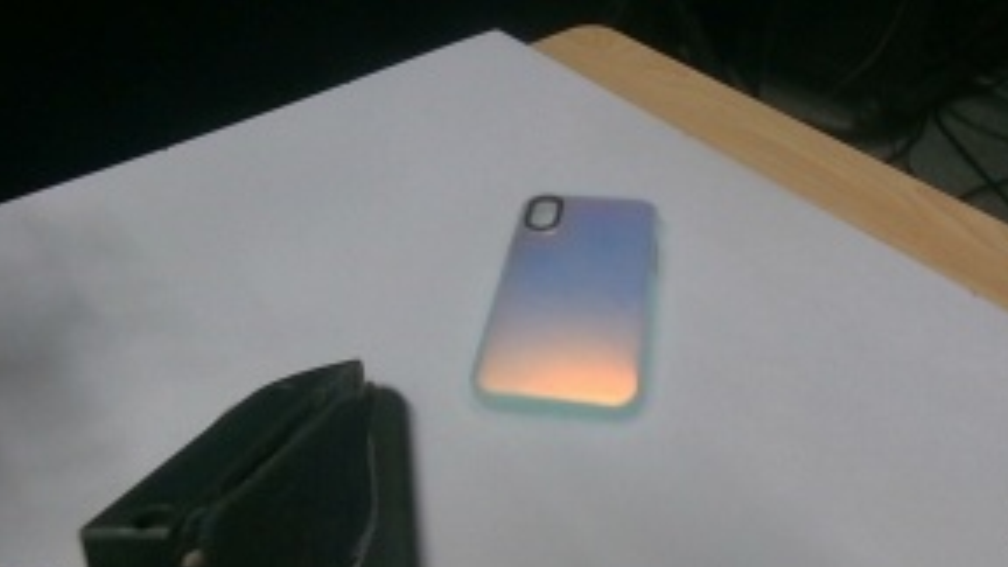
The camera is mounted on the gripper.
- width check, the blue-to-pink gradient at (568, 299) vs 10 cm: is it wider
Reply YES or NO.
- NO
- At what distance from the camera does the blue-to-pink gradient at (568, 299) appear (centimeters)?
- It's 36.6 cm away.
